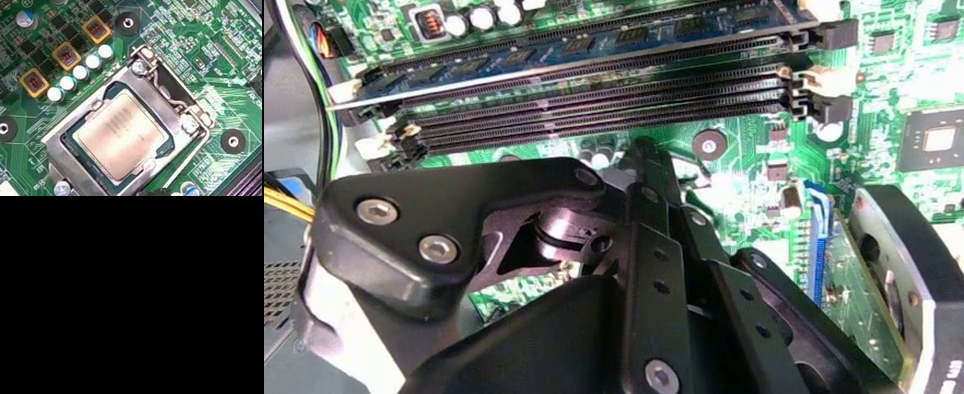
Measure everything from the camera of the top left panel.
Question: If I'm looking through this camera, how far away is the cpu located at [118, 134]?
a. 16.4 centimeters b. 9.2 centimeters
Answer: a

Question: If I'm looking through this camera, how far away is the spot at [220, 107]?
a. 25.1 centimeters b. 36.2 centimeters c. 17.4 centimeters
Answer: c

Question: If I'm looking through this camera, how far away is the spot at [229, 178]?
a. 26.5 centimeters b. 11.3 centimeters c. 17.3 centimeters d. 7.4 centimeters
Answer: c

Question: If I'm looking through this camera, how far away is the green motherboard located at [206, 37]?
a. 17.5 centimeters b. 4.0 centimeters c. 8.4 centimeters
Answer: a

